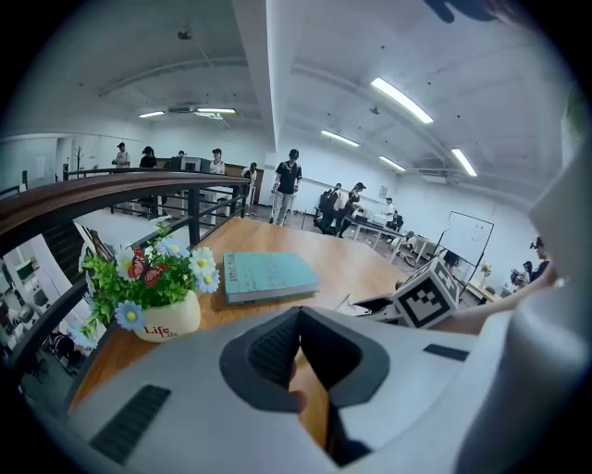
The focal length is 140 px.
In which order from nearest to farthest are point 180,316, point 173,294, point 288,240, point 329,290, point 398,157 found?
point 173,294
point 180,316
point 329,290
point 288,240
point 398,157

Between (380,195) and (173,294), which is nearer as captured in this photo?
(173,294)

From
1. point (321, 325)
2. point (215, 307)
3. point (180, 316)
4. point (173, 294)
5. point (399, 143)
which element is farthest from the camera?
point (399, 143)

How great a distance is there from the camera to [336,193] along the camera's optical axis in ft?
7.611

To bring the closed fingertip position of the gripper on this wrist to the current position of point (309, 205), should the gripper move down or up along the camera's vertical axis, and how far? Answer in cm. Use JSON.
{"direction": "up", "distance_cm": 118.9}

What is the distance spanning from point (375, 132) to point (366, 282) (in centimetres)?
458.2

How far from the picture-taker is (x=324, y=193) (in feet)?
15.736

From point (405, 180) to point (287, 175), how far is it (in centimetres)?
540.6

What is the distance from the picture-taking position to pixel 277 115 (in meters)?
2.145

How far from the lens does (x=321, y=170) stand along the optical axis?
15.292 feet

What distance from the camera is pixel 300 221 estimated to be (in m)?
4.116

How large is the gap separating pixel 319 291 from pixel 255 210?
4219 millimetres

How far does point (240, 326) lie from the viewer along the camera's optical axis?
71 millimetres

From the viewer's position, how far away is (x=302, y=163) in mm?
4538

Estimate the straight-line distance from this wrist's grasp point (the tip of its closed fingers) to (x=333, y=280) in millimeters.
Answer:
380

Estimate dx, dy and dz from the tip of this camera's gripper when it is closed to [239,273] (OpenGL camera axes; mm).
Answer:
(-142, -35, -204)

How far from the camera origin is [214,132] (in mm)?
3724

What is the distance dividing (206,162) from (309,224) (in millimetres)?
2868

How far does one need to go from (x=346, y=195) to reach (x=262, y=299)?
238.0 centimetres

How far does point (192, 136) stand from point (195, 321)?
5958 mm

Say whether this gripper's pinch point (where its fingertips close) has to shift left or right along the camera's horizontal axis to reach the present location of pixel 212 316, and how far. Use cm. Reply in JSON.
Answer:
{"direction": "left", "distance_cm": 16.7}

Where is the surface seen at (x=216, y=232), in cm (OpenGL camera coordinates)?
(-34.7, 1.7, -56.9)

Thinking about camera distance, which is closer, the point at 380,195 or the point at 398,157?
the point at 398,157

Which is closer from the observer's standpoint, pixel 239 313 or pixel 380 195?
pixel 239 313

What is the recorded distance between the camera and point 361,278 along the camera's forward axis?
1.672 ft

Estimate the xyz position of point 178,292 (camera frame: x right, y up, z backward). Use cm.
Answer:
(-13.5, -6.4, -12.7)

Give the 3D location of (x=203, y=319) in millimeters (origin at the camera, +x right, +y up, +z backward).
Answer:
(-169, -154, -208)
